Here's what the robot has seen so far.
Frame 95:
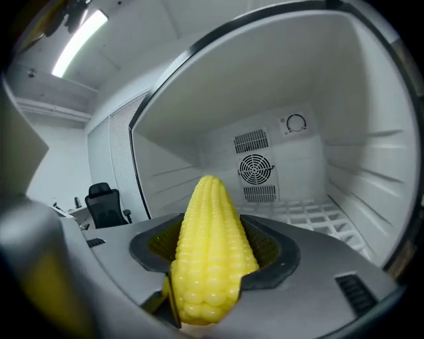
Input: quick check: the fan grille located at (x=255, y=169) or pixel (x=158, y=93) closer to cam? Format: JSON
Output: {"result": "pixel (x=158, y=93)"}
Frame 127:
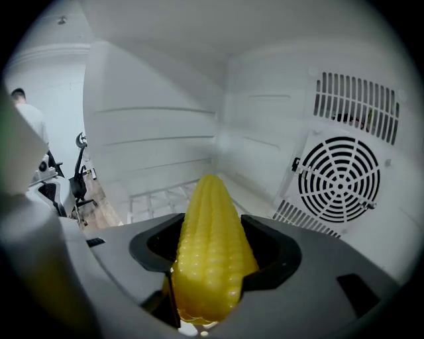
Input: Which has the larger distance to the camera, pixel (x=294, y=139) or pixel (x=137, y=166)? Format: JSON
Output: {"result": "pixel (x=137, y=166)"}
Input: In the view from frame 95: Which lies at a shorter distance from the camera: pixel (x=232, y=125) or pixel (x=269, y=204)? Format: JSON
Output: {"result": "pixel (x=269, y=204)"}
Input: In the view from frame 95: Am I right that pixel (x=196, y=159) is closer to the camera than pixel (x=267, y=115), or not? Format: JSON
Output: {"result": false}
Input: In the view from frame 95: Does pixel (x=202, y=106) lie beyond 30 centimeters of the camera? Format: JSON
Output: {"result": false}
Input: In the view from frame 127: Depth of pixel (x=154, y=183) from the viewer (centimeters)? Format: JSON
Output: {"result_cm": 13.7}
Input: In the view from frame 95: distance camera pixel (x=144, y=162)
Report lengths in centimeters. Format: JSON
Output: {"result_cm": 19.3}
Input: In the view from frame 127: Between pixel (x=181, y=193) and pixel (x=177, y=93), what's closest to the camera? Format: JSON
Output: {"result": "pixel (x=177, y=93)"}
